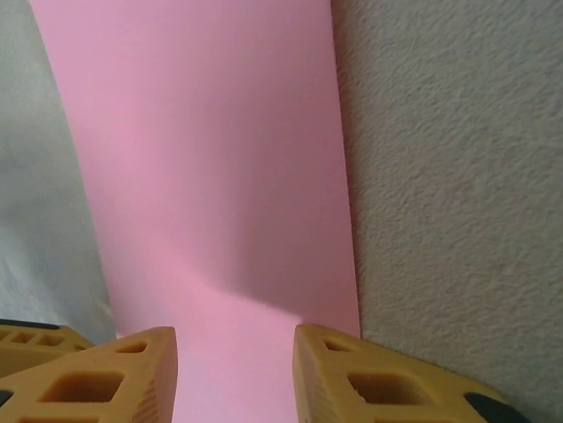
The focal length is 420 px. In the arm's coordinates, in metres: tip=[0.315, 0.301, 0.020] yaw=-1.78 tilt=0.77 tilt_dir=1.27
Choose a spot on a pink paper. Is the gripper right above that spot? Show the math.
Pink paper: pixel (189, 44)
Where the gripper would land: (266, 323)
Error right in the picture ≈ -0.021 m
Error up in the picture ≈ 0.062 m
Picture right, in the arm's axes = (cos(yaw), sin(yaw)) = (cos(-1.78), sin(-1.78)) = (-0.208, -0.978)
Picture up, in the arm's axes = (-sin(yaw), cos(yaw)) = (0.978, -0.208)
Move = error right · picture right + error up · picture up = -0.021 · (-0.208, -0.978) + 0.062 · (0.978, -0.208) = (0.065, 0.008) m
Goal = tip + move = (0.315, 0.301) + (0.065, 0.008) = (0.380, 0.309) m
Length of the move = √(0.065² + 0.008²) = 0.065 m
Lined up (within 0.02 m)? 0.065 ≥ 0.02, so no
